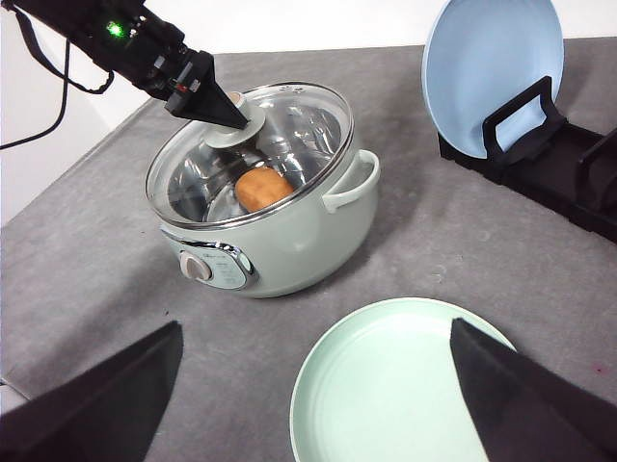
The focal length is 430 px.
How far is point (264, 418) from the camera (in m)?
0.409
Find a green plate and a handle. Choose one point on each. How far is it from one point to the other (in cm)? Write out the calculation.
Green plate: at (378, 397), depth ≈ 38.2 cm
Handle: at (333, 199), depth ≈ 40.9 cm
Offset in the image plane ≈ 17.9 cm
Depth offset = 40.9 − 38.2 = 2.7 cm
Distance = √(offset in the image plane² + depth offset²) = √(17.9² + 2.7²) = 18.1 cm
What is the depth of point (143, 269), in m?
0.603
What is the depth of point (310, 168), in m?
0.566
